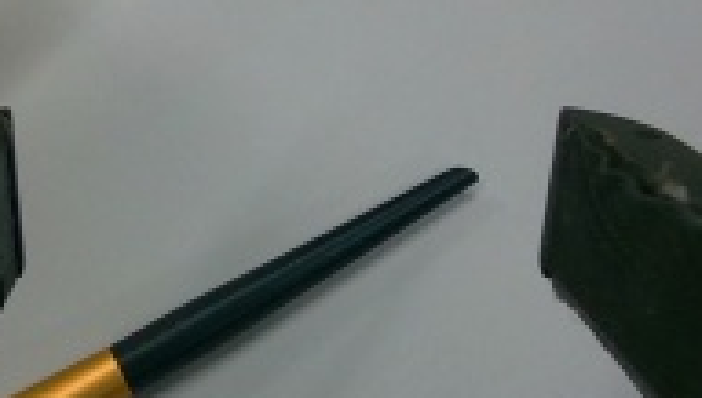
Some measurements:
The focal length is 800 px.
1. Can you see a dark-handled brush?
yep
